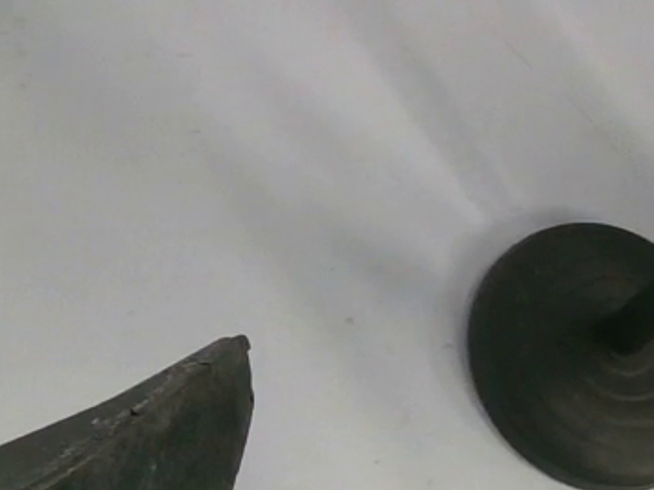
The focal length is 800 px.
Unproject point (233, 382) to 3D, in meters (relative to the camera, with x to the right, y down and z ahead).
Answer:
(-0.016, 0.024, 0.145)

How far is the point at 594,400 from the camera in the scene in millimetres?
281

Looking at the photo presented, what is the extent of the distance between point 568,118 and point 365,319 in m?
0.144

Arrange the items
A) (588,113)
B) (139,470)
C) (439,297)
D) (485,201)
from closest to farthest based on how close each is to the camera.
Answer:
1. (139,470)
2. (439,297)
3. (485,201)
4. (588,113)

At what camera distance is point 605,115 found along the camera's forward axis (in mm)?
363

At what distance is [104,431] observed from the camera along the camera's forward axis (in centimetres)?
10.6

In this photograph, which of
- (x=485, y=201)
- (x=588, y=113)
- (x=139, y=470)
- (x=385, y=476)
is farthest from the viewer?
(x=588, y=113)

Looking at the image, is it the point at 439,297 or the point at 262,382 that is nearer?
the point at 262,382

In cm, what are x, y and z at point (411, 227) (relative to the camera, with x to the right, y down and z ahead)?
(3.5, -0.7, 31.7)

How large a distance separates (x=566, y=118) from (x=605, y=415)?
0.478 feet

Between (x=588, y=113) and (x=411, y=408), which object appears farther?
(x=588, y=113)

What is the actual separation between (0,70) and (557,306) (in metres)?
0.225

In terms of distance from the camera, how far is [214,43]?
34.5 cm

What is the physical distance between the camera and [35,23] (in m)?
0.335

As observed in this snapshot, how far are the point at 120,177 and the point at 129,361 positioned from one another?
7.1 cm

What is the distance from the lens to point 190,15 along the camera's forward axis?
0.350 meters

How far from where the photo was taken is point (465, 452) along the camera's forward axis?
0.278 m

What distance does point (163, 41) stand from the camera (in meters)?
0.341

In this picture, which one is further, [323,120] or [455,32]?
[455,32]

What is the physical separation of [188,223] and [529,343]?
13.3cm

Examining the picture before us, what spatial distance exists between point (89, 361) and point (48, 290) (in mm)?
29

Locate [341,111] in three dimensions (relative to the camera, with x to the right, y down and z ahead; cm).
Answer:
(0.8, -5.6, 33.9)

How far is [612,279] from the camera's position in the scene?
0.305 meters
